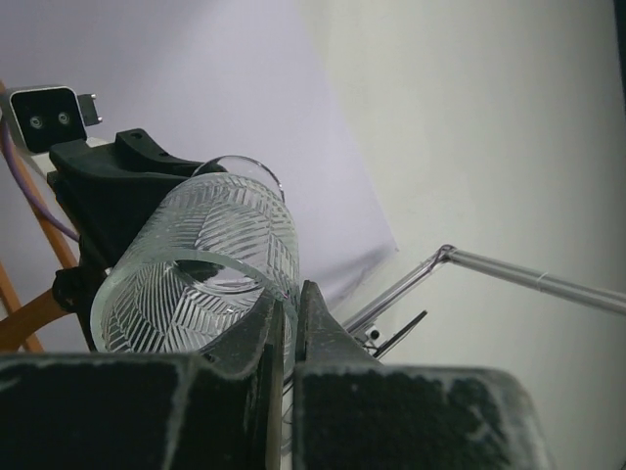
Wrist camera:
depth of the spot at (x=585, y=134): 1.4 m.
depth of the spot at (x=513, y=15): 1.2 m.
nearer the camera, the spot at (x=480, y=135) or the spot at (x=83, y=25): The spot at (x=83, y=25).
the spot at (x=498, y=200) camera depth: 1.3 m.
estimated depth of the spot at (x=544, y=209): 1.4 m.
